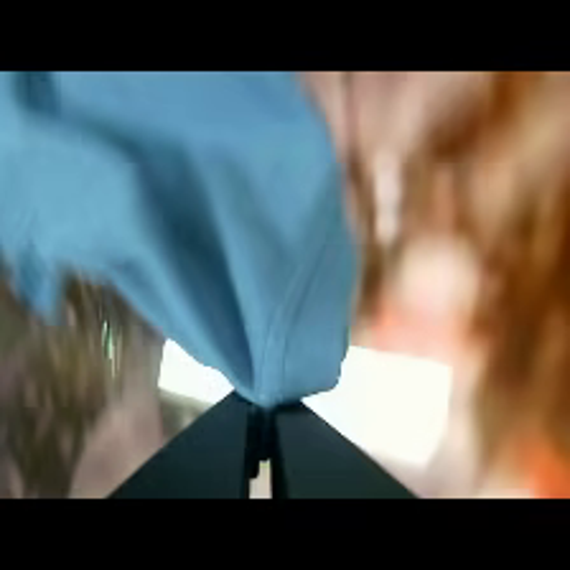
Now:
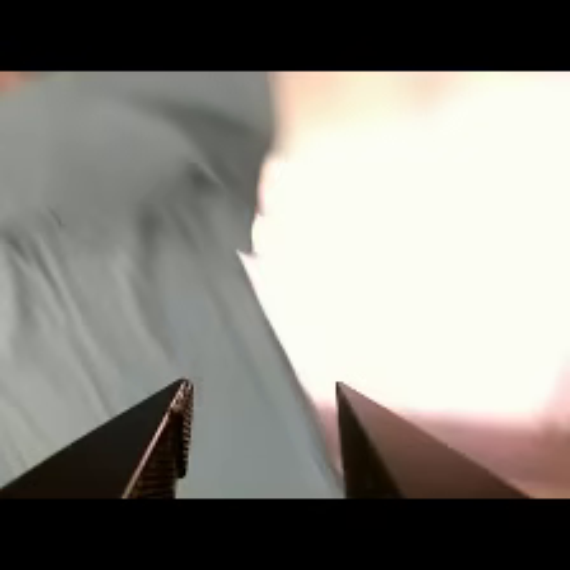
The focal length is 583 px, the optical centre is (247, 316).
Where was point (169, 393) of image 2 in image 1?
on the gripper
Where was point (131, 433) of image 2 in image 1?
on the gripper
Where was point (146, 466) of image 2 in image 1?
on the gripper
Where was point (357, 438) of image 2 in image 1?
on the gripper
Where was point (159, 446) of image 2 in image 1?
on the gripper
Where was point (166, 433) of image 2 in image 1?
on the gripper
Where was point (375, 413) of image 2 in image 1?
on the gripper
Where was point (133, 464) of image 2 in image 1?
on the gripper
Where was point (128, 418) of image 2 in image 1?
on the gripper
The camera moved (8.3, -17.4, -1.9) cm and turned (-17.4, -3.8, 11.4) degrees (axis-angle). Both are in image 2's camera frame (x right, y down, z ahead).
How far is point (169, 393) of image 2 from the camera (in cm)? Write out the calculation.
In image 1: it moves with the camera, so can't triangulate
Depth by eye ≈ 15.1 cm
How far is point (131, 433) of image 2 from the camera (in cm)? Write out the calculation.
In image 1: it moves with the camera, so can't triangulate
Depth by eye ≈ 12.4 cm
